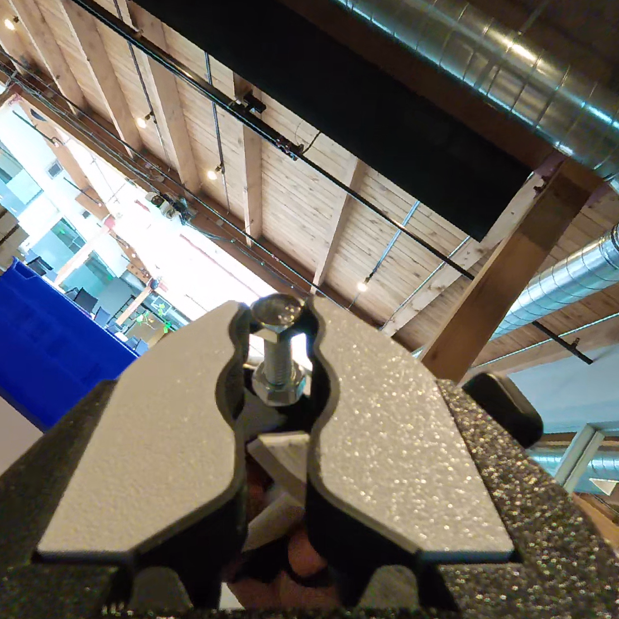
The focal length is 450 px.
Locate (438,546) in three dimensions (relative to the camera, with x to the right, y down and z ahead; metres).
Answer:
(0.018, 0.034, 0.063)

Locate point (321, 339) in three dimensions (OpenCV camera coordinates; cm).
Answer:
(0.2, 0.8, 11.0)

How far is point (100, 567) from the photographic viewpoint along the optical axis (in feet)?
0.187

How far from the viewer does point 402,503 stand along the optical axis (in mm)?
70

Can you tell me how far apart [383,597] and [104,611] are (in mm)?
36

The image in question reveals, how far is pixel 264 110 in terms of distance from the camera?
4.270 m

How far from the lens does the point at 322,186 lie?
475.7 centimetres

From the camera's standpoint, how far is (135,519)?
63 millimetres

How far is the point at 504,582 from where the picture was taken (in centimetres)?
6.0

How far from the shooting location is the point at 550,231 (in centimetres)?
219.2

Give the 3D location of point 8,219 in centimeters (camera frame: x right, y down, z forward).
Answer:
(-176.7, -51.7, 254.3)

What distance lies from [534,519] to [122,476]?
0.065 metres

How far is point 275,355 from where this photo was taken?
14.0 cm

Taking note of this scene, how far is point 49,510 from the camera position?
0.064 m
